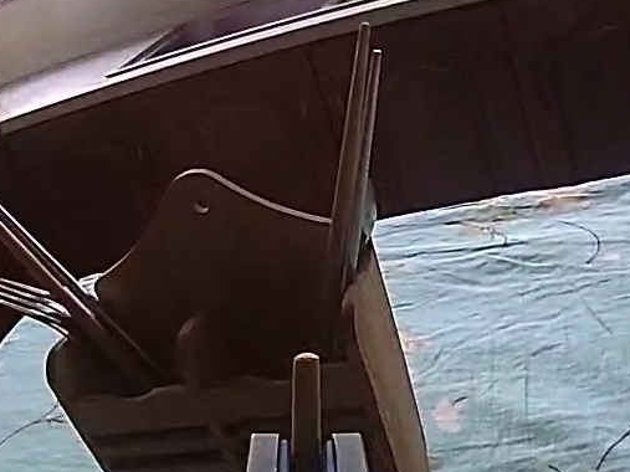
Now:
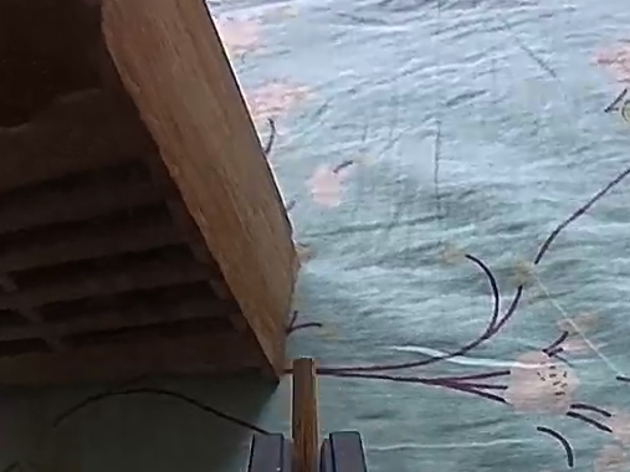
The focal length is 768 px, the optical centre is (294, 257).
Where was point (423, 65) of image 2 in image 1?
[512, 321]
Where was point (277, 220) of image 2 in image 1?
[419, 440]
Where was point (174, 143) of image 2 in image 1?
[381, 397]
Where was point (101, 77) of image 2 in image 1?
[349, 358]
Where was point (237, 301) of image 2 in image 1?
out of view
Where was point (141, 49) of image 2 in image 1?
[368, 339]
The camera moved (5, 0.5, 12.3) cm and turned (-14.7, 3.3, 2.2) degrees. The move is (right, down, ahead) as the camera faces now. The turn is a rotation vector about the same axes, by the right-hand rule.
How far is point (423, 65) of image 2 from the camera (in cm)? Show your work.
Match in image 1: (512, 321)
Lens distortion: too large to triangulate
Depth ≈ 35.7 cm
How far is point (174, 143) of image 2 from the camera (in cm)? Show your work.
Match in image 1: (381, 397)
Lens distortion: small
Corrected for the turn = (381, 397) rotated by (14.7, -3.3, -2.2) degrees = (337, 196)
Disparity in x = 337 - 174 = 163 px
Pixels from centre = 337 - 294 = 43 px
Depth = (focal length · move right - pixels from centre · move ahead) / disparity = (768 · 5 - 43 · 12.3) / 163 = (3840 - 528.9) / 163 = 3311.1 / 163 = 20.3 cm
